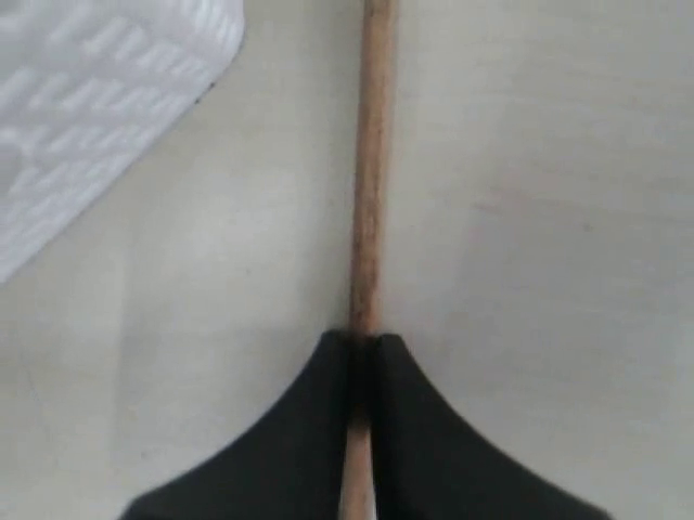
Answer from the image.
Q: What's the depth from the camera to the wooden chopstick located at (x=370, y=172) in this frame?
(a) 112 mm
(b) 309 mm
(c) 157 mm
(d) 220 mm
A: a
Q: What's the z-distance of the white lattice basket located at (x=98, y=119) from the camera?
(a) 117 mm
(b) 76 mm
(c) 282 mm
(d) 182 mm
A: b
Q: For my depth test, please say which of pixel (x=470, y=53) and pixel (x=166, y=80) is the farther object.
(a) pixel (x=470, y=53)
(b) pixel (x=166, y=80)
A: a
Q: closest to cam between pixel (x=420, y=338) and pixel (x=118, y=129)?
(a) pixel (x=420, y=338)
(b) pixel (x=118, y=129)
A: b
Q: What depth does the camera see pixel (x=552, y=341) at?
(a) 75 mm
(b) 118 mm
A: b
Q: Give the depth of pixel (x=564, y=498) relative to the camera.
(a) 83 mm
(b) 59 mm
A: b
